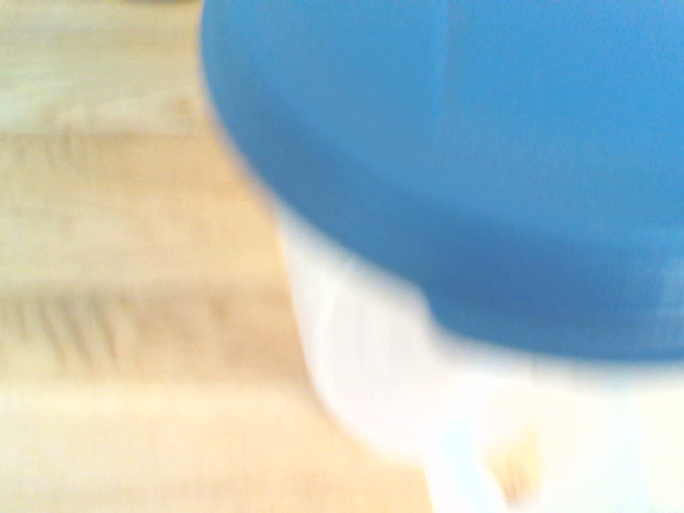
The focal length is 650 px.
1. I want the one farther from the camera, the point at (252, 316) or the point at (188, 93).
The point at (188, 93).
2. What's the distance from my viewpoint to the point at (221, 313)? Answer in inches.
12.1 inches.
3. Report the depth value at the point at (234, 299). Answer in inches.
12.2 inches.
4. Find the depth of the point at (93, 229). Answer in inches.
12.8 inches.
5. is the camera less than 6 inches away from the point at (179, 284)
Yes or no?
No.
